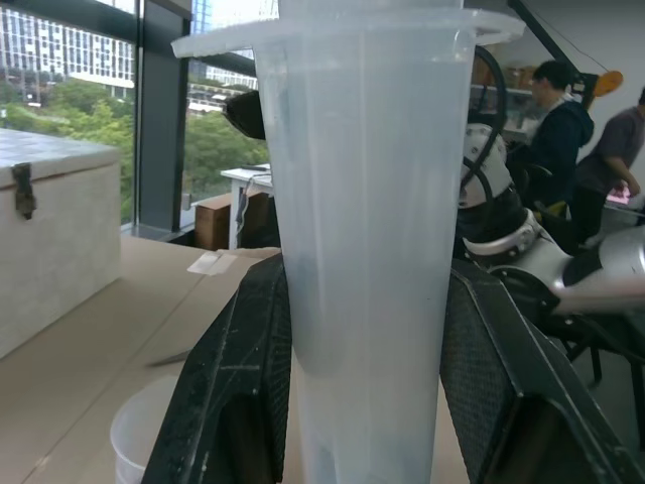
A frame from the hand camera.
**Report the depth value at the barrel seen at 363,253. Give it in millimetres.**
71 mm.

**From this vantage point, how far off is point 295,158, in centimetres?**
6.9 cm.

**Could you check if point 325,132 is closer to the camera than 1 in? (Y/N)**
N.

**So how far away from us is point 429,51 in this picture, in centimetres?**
6.0 cm.

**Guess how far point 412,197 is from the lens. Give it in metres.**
0.068 m.

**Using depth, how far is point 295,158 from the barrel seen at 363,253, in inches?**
0.8 in.

